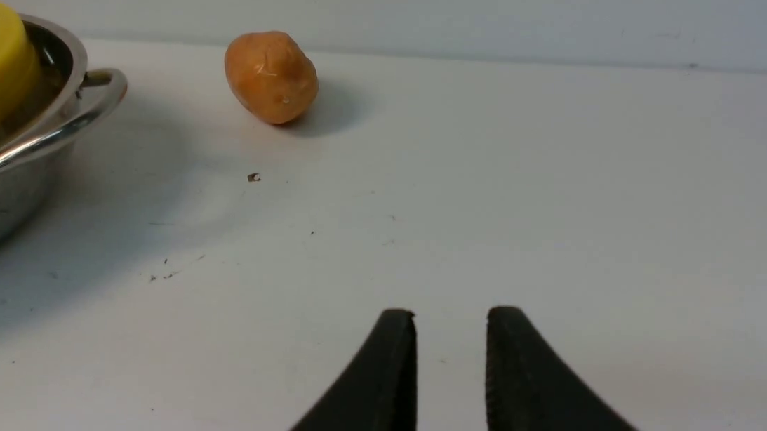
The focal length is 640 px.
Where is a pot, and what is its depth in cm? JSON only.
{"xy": [15, 170], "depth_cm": 32.9}
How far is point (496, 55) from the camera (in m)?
0.602
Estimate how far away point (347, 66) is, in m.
0.584
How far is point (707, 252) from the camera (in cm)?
37.3
